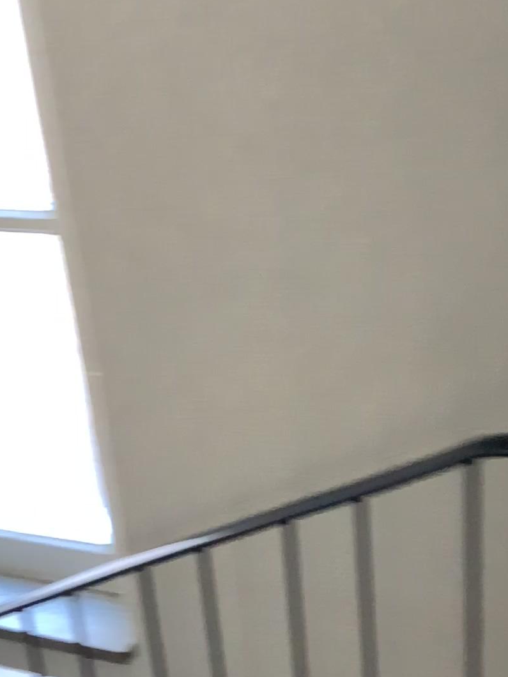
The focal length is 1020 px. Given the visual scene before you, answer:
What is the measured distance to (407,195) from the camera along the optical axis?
66.0 inches

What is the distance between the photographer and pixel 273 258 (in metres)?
1.83

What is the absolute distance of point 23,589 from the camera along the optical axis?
2718 millimetres

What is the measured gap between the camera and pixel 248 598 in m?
2.17

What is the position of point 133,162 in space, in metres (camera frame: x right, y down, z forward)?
(-0.22, -0.32, 1.88)

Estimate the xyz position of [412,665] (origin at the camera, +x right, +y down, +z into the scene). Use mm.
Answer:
(322, 667, 2052)

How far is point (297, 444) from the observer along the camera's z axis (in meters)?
1.96

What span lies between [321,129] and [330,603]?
3.20 feet

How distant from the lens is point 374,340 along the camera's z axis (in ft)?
5.93

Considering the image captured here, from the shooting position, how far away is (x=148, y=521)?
221 centimetres

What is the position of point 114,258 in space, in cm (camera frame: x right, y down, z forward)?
(-27, -15, 199)

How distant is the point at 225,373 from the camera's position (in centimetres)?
197

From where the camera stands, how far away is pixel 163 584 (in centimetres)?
228
